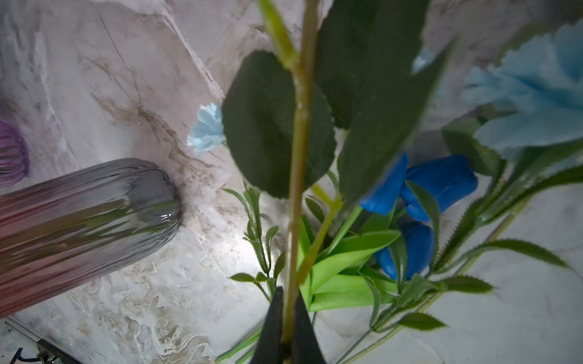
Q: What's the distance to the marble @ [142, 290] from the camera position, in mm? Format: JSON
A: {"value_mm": 313}
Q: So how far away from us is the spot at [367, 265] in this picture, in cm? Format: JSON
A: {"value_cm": 15.6}
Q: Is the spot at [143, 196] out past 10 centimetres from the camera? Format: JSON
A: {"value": true}
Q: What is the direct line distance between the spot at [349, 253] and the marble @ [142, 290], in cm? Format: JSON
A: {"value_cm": 33.5}
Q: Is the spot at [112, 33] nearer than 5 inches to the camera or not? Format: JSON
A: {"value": false}
